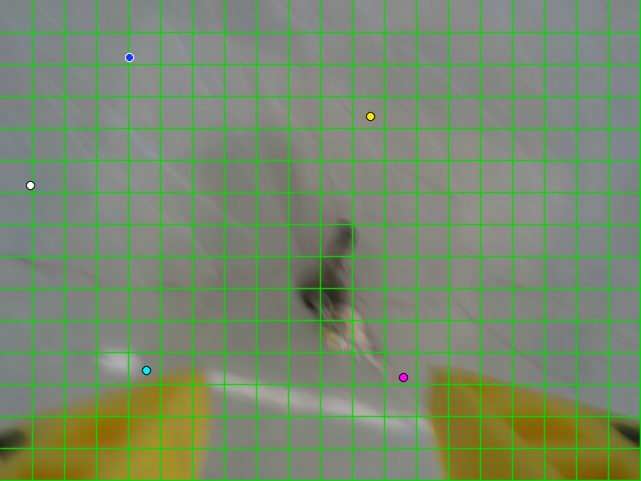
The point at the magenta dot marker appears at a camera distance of 13.6 cm.
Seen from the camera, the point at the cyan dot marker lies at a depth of 12.2 cm.
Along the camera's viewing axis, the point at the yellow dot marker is 11.9 cm out.
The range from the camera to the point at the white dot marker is 10.8 cm.
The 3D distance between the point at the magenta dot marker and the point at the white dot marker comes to 13.0 cm.
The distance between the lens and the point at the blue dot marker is 10.6 cm.
